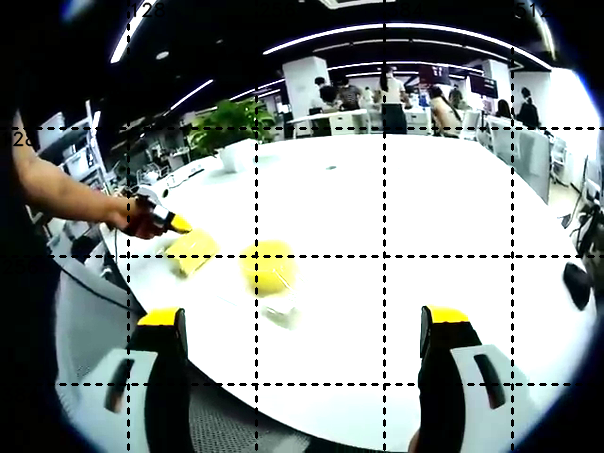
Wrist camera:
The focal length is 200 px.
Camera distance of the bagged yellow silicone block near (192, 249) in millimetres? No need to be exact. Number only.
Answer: 327
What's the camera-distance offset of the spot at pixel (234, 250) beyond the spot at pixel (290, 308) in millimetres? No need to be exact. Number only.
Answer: 145
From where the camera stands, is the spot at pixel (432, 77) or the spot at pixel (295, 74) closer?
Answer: spot at pixel (432, 77)
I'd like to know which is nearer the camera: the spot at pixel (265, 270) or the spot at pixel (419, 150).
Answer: spot at pixel (265, 270)
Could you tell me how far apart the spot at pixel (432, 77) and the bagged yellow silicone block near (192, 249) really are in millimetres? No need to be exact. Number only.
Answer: 3553
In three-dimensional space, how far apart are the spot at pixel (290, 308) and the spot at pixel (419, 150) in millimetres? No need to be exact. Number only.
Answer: 869
